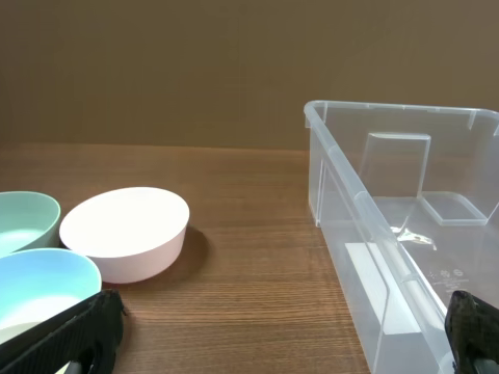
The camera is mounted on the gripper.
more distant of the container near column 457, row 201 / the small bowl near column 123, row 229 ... The container.
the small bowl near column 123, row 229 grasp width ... 0.113 metres.
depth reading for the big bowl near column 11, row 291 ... 0.282 metres.
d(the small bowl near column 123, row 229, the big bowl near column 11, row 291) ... 0.119 metres.
